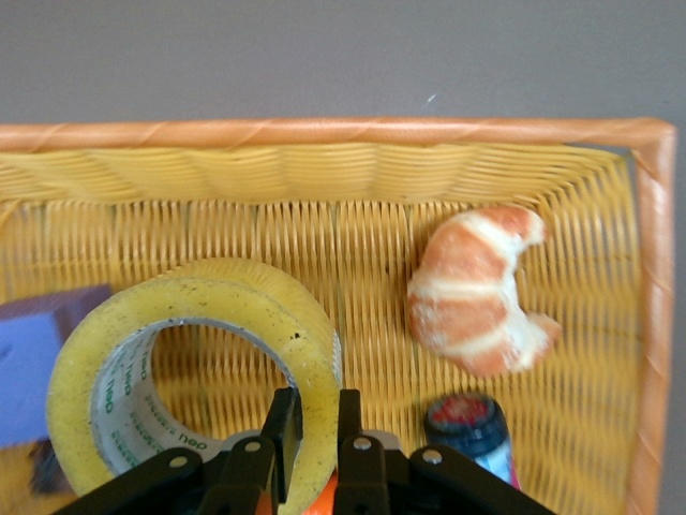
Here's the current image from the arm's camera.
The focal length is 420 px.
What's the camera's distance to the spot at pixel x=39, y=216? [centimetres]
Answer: 23.8 centimeters.
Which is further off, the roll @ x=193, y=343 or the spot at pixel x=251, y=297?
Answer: The roll @ x=193, y=343.
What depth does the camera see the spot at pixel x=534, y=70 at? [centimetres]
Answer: 24.4 centimeters.
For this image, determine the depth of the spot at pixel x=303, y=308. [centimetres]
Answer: 16.7 centimeters.
